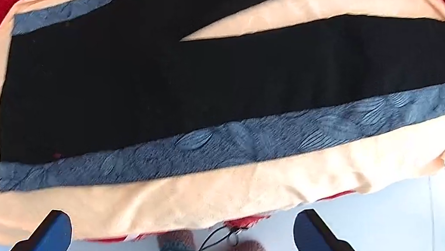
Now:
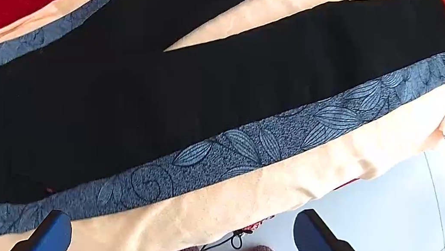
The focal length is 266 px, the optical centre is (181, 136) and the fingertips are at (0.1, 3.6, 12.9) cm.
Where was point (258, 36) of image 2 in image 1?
[273, 37]
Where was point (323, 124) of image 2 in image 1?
[322, 131]
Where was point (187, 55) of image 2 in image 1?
[202, 47]
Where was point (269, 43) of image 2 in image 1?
[282, 46]
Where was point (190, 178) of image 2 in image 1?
[188, 162]
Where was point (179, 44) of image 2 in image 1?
[196, 35]
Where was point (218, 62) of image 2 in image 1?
[231, 58]
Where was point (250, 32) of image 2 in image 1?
[266, 33]
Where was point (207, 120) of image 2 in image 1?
[214, 110]
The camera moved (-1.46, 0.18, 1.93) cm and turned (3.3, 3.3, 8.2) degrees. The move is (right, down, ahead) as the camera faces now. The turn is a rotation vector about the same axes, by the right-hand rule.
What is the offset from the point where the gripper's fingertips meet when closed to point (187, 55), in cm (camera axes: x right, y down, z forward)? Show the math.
In image 1: (202, 47)
Lens distortion: small
Corrected for the turn = (202, 47) rotated by (-3.3, -3.3, -8.2) degrees = (175, 63)
Disparity in x = 175 - 187 = -12 px
Pixels from centre = 175 - 181 = -6 px
Depth = (focal length * move right - pixels from centre * move ahead) / disparity = (266 * (-1.46) - (-6) * 1.93) / (-12) = (-388.36 - (-11.58)) / (-12) = -376.78 / (-12) = 31.4 cm
Right of the camera ≈ 0.7 cm
Down from the camera ≈ -9.8 cm
Offset = (right, down, depth) - fingertips = (0.7, -9.8, 31.4) - (0.1, 3.6, 12.9) = (0.6, -13.4, 18.5) cm
Would the fingertips close on that exact spot? no
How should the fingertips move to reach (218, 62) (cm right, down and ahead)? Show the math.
In image 1: (231, 58)
Lens distortion: small
Corrected for the turn = (231, 58) rotated by (-3.3, -3.3, -8.2) degrees = (204, 70)
Disparity in x = 204 - 218 = -14 px
Pixels from centre = 204 - 181 = 23 px
Depth = (focal length * move right - pixels from centre * move ahead) / disparity = (266 * (-1.46) - 23 * 1.93) / (-14) = (-388.36 - 44.39) / (-14) = -432.75 / (-14) = 30.9 cm
Right of the camera ≈ 4.4 cm
Down from the camera ≈ -8.8 cm
Offset = (right, down, depth) - fingertips = (4.4, -8.8, 30.9) - (0.1, 3.6, 12.9) = (4.3, -12.4, 18.0) cm
Would the fingertips close on that exact spot? no
